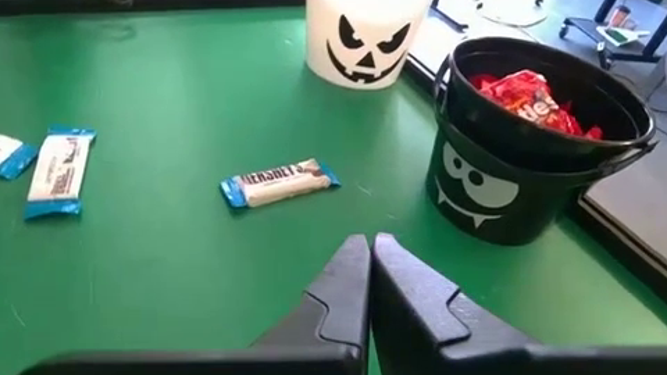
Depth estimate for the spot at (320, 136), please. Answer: ~42.0cm
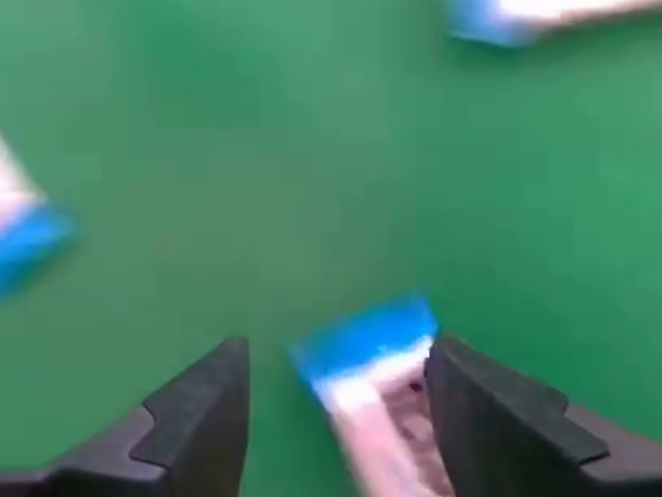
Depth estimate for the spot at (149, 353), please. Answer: ~13.3cm
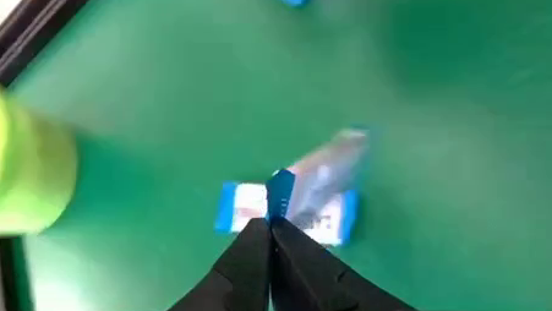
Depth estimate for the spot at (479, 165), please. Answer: ~20.9cm
